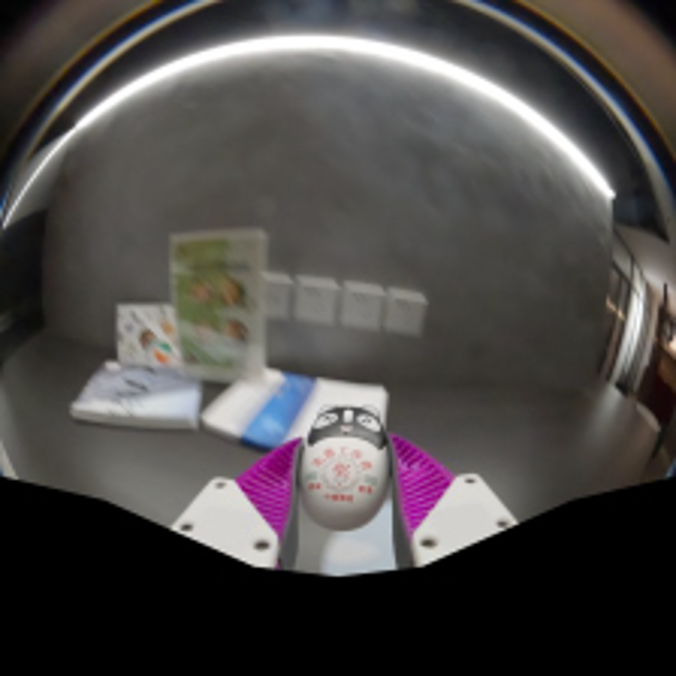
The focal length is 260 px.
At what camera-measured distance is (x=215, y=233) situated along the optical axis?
17.47 inches

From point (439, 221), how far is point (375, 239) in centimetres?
16.1

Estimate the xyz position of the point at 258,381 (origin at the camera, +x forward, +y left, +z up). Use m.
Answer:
(0.540, 0.171, -0.095)

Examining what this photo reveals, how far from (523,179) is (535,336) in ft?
1.577

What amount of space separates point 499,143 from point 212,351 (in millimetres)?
923

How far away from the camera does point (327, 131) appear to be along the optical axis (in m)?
0.456

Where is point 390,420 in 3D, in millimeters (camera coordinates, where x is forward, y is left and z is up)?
(517, -107, -172)

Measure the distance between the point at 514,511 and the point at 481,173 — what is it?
2.424ft

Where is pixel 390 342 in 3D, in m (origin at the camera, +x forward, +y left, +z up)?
(0.626, -0.125, -0.013)

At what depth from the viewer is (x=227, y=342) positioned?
52.1cm

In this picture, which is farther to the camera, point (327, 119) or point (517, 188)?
point (517, 188)

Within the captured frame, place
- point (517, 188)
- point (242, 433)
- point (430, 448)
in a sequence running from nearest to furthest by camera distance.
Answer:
1. point (242, 433)
2. point (430, 448)
3. point (517, 188)

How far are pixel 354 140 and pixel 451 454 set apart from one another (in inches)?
26.85

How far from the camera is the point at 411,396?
0.618m

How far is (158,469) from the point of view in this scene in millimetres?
288

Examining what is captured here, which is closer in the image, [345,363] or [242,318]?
[242,318]

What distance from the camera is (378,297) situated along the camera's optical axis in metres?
0.581

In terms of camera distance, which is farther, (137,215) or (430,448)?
(137,215)

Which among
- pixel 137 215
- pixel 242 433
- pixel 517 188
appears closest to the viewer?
pixel 242 433

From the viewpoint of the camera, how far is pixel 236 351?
0.528 metres

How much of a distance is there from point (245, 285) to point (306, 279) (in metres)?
0.138

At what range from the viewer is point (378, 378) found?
65.8cm

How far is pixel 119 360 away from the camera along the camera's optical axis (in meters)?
0.516
